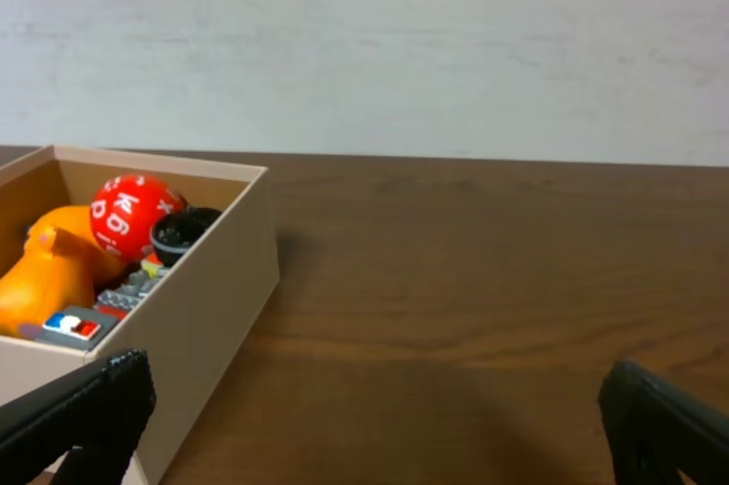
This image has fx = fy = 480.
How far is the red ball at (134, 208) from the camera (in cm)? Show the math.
Actual span ≈ 5.6 cm
Endpoints: (105, 247), (156, 180)
Span in the image = √((156 - 105)² + (247 - 180)²) = 84 px
Distance from the camera = focal length · actual span / span in the image = 480 · 5.6 / 84 = 32.0 cm
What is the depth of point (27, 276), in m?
0.283
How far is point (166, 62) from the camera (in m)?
0.576
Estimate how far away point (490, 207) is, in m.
0.512
